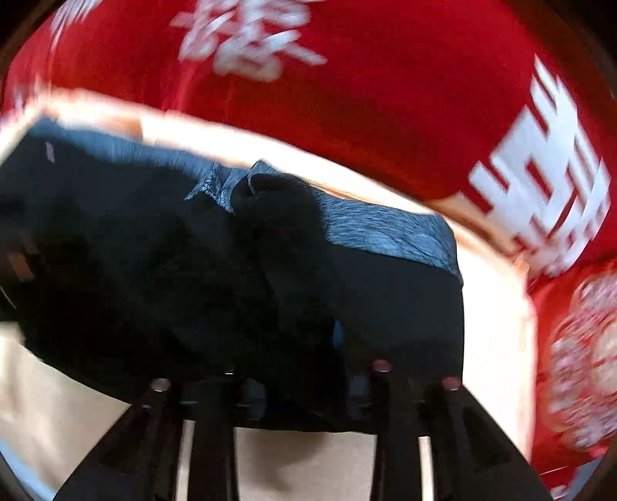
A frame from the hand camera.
Input: From this vantage point, how far off is the point at column 431, row 315? (in centimeters)
Output: 16.1 cm
Input: Depth-wise, which is further back, the point at column 227, row 180 or the point at column 157, row 312?
Output: the point at column 227, row 180
Input: Distance from camera: which is greater, the point at column 305, row 226 or the point at column 343, row 142?
Output: the point at column 343, row 142
Input: At what distance from the camera does the point at column 322, row 219 appear? (in centimeters)
Output: 16.9 cm
Input: Range to the point at column 442, row 303? (in centimeters)
Output: 16.9 cm
